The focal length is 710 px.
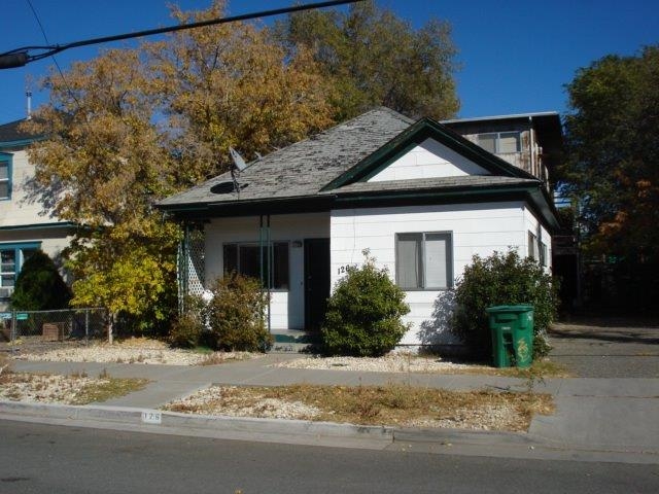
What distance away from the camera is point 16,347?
16.9 meters

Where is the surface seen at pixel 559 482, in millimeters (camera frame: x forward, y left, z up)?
(6555, -2130, -2177)

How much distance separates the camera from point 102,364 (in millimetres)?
14211

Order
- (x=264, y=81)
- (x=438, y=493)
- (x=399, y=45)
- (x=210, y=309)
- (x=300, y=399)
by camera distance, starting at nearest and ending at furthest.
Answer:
1. (x=438, y=493)
2. (x=300, y=399)
3. (x=210, y=309)
4. (x=264, y=81)
5. (x=399, y=45)

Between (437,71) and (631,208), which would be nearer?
(631,208)

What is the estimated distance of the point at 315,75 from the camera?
24.8 m

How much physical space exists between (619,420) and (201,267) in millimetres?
11495

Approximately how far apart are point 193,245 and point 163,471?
36.3ft

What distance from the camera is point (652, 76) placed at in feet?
79.7

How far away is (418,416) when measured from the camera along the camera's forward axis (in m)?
9.00

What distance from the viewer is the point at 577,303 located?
31.5 meters

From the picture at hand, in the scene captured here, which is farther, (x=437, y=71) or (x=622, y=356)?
(x=437, y=71)

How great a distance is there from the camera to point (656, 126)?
23141 millimetres

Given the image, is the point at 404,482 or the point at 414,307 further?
the point at 414,307

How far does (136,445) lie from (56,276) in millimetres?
13966

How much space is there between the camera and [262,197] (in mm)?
16031

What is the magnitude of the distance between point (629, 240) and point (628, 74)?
30.2ft

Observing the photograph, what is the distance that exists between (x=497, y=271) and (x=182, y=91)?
13.8 metres

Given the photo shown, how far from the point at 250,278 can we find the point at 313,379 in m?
4.74

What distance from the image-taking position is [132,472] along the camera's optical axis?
23.0 feet

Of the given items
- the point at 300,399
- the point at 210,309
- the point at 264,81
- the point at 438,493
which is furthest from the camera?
the point at 264,81

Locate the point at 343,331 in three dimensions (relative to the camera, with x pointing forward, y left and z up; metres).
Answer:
(14.09, -0.28, -1.69)

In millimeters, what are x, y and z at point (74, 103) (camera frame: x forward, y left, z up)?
(20812, 7489, 4221)
